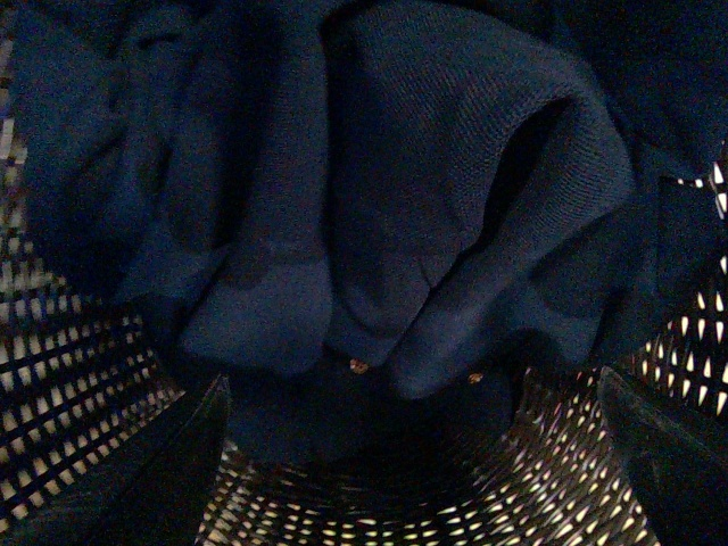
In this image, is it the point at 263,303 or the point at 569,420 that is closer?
the point at 263,303

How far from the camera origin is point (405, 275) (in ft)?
0.448

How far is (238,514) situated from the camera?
326 mm

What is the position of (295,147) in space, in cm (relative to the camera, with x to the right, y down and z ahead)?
(-1.9, -3.6, 12.5)

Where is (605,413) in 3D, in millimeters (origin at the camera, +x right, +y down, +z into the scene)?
(52, 29, 97)

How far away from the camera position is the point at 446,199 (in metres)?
0.103

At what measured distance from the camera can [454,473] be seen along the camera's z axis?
1.083 feet

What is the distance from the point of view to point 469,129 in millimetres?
89

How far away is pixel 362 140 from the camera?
0.376 ft

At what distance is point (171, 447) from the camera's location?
76mm

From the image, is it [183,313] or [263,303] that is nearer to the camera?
[263,303]

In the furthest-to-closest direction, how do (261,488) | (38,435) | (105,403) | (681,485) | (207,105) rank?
(261,488) > (105,403) > (38,435) > (207,105) > (681,485)

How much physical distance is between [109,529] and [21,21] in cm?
18.2

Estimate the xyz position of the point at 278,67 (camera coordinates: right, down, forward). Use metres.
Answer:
(-0.021, -0.052, 0.111)

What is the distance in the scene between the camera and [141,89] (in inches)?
6.71

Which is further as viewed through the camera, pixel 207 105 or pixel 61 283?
pixel 61 283

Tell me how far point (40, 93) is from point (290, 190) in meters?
0.104

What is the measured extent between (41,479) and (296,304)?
0.173 meters

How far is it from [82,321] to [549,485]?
30.8 centimetres

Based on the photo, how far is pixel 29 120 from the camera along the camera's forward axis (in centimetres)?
16.0

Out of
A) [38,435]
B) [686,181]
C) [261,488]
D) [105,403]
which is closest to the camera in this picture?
[686,181]

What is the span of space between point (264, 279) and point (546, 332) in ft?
0.364

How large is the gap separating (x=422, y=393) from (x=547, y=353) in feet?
0.177
